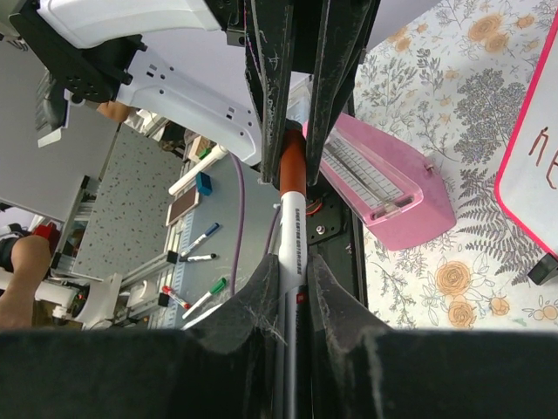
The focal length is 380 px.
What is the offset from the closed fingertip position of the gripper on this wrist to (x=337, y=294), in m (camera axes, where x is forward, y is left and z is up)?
(-0.050, -0.010, -0.002)

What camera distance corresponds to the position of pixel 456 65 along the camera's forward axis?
0.531 m

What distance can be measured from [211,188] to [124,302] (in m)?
0.393

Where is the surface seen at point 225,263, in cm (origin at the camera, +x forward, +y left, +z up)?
(75.6, 10.6, -10.7)

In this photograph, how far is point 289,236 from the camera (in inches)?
5.38

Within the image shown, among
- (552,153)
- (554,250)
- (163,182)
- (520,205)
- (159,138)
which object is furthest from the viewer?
(163,182)

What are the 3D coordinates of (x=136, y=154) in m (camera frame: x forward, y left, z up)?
(2.555, 0.948, 0.368)

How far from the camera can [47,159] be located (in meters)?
2.195

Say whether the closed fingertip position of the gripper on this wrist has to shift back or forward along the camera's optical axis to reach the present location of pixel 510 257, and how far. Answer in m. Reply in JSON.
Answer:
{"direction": "forward", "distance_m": 0.228}

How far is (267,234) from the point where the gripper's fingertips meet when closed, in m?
0.546

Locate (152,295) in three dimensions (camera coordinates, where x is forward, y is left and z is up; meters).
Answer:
(0.908, 0.302, -0.205)

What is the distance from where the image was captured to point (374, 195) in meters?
0.422

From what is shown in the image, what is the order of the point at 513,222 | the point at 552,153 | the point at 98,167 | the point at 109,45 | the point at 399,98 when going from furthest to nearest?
the point at 98,167 > the point at 399,98 > the point at 109,45 > the point at 513,222 > the point at 552,153

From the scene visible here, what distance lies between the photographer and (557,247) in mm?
321

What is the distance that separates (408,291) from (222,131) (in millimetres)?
305

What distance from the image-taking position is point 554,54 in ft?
0.910

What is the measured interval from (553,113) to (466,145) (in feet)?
0.579

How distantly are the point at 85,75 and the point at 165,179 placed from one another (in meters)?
2.274

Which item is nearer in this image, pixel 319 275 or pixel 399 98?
pixel 319 275

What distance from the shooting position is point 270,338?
0.093 m

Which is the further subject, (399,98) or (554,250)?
(399,98)

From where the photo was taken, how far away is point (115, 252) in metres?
2.198

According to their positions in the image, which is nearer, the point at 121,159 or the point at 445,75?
the point at 445,75

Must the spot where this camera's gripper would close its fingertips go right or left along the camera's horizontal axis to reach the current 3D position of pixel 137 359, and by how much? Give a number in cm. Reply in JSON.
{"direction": "left", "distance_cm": 1.8}

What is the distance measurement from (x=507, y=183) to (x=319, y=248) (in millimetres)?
289

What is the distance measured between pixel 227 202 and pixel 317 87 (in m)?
0.700

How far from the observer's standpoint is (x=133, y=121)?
168.4 cm
